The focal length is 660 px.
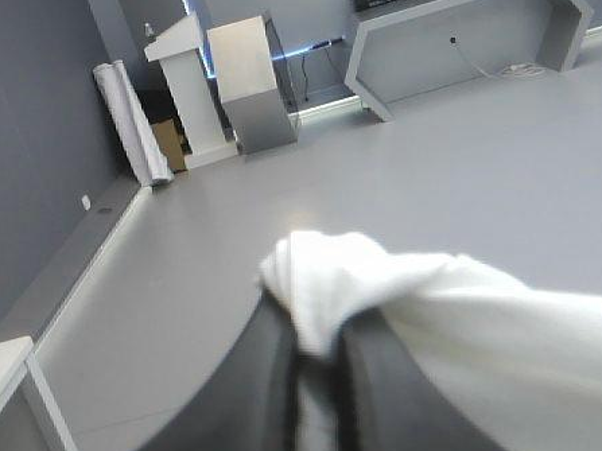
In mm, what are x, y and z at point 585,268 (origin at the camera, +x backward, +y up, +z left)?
(-2680, -169, -1133)

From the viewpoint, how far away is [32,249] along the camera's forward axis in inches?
170.80

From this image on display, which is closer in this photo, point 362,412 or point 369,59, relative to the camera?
point 362,412

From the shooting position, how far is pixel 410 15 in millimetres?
5461

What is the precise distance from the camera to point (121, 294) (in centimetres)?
397.7

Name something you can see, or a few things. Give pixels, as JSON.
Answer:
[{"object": "T-shirt", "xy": [346, 279]}]

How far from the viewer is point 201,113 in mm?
6546

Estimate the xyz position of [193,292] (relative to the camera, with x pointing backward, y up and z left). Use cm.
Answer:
(-371.0, -36.3, 58.7)

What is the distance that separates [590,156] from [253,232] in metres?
2.038

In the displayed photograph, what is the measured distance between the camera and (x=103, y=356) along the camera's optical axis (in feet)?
10.960

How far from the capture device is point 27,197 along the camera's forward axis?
171.93 inches

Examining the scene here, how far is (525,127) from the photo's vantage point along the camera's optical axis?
4396 millimetres

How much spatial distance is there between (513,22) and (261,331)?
597.9 cm

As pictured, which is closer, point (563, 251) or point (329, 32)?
point (563, 251)

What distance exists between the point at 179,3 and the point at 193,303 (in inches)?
141.08

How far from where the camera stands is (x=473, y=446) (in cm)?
7.3

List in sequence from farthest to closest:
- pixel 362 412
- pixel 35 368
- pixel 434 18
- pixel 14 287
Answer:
pixel 434 18
pixel 14 287
pixel 35 368
pixel 362 412

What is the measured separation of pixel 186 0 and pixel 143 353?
3903mm
